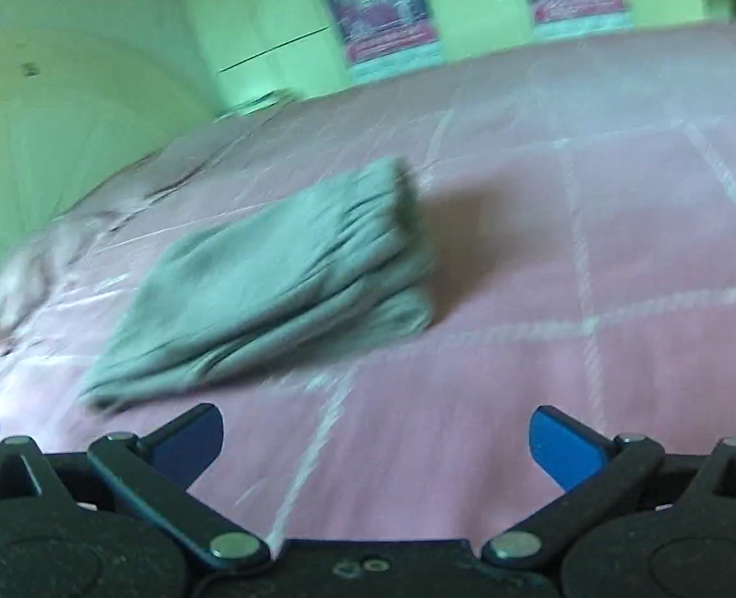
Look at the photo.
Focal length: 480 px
### Does the spot at x=179, y=81 or the spot at x=296, y=219 sit farther from the camera?
The spot at x=179, y=81.

### As seen in the photo, which lies farther from the camera: the spot at x=462, y=212 or the spot at x=457, y=133?
The spot at x=457, y=133.

### What's the camera depth reading for the spot at x=591, y=189?
40.9 cm.

### Which is nearer in depth, the spot at x=600, y=108 or the spot at x=43, y=478?
The spot at x=43, y=478.

### Calculate the distance from the spot at x=457, y=133 to the spot at x=296, y=219.
32.0 cm.

### Find the real distance, not the image one, between the spot at x=43, y=478 and the spot at x=179, y=81.
191.8 cm.

### What's the 3D distance the spot at x=462, y=212 to the spot at x=591, y=189?
12.9 cm.

